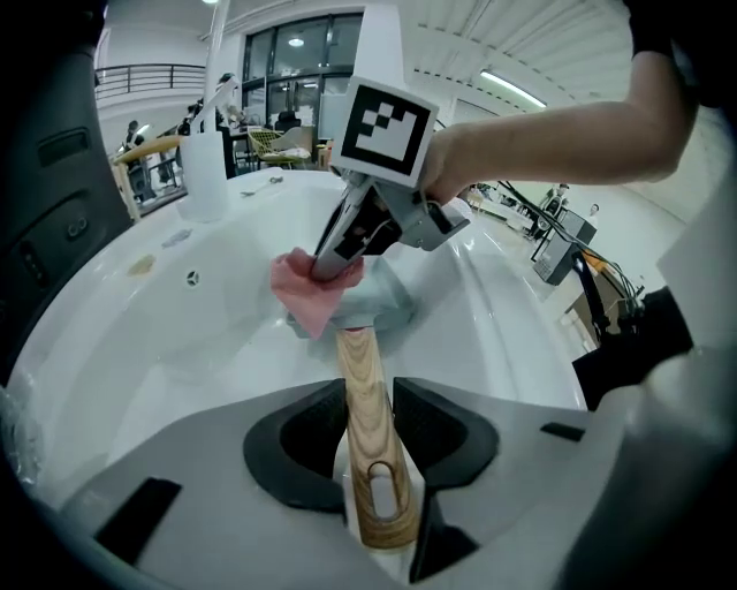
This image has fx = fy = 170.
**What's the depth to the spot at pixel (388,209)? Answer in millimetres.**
About 131 millimetres.

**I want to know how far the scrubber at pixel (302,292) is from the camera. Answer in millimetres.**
About 182 millimetres.

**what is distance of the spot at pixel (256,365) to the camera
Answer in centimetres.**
About 20 centimetres.

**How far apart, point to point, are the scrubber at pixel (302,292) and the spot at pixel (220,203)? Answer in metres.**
About 0.18 metres.

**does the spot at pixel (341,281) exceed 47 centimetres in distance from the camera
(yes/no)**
No.

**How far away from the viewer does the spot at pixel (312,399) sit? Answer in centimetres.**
About 8 centimetres.

